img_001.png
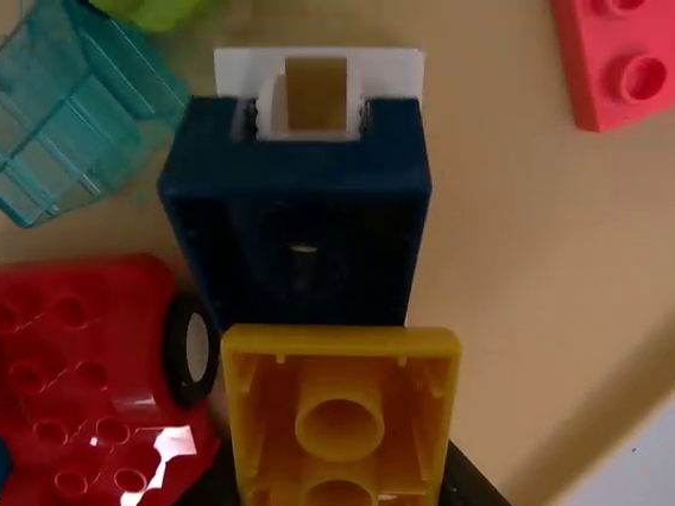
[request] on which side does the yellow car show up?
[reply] left
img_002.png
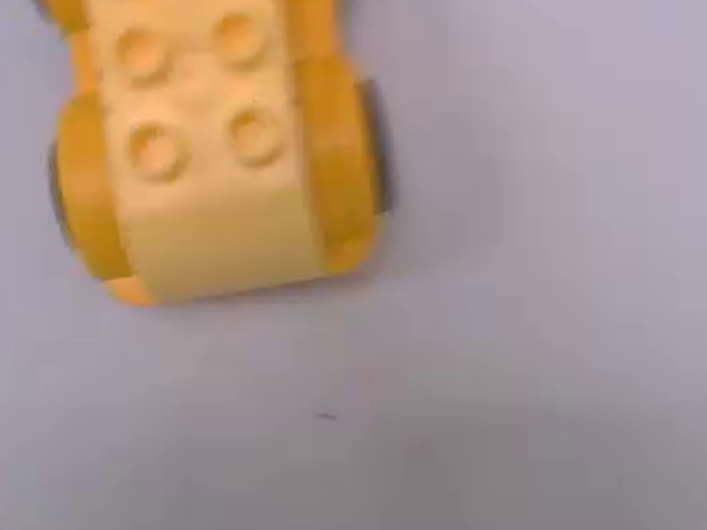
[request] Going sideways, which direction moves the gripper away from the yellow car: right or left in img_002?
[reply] right
